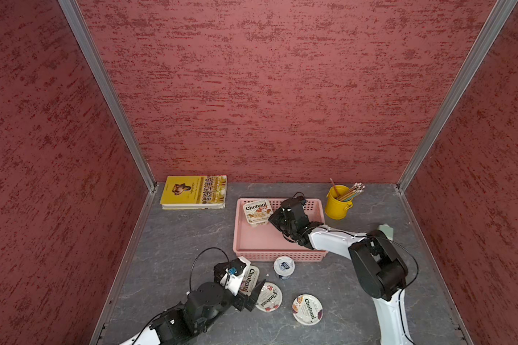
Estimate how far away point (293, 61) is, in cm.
83.9
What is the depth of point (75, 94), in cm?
76.9
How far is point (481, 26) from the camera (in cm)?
77.6
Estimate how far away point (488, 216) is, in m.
0.798
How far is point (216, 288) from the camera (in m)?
0.571
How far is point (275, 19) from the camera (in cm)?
74.9
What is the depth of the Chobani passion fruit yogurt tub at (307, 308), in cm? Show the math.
Edges: (296, 319), (318, 297)
Actual size ≈ 9.8 cm
Size in the image = √((318 - 296)² + (319 - 297)²) = 31 px
Focal length ≈ 260 px
Depth = focal length × actual size / size in the image = 260 × 9.8 / 31 = 82.2 cm
